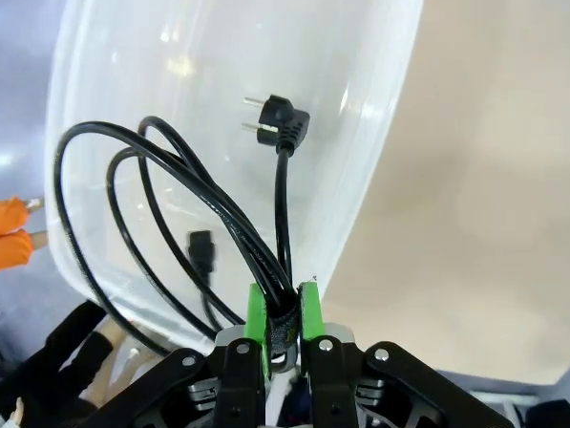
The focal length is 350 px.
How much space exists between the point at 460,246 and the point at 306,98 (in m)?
0.187

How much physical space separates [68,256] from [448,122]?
1.072 feet

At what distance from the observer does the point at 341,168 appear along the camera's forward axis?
282 millimetres

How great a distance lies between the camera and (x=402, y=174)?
277 millimetres

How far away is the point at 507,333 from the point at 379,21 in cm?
33.4

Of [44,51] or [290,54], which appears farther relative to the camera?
[44,51]

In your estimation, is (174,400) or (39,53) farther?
(39,53)

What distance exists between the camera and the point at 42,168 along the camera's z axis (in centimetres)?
146.1

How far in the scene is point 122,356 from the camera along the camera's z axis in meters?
1.565

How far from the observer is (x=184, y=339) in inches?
8.99

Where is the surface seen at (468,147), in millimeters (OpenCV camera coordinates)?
(152, -55, 257)

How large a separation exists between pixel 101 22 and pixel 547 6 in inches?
14.14

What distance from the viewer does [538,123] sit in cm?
23.4

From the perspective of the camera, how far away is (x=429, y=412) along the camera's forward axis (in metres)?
0.080

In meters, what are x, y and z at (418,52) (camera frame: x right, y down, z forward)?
(0.106, -0.129, 0.241)

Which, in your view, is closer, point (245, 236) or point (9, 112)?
point (245, 236)

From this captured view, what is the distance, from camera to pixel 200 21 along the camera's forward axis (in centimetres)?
25.7

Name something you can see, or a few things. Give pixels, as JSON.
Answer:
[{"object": "looped black power cord", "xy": [280, 200]}, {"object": "clear plastic tub", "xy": [382, 125]}]
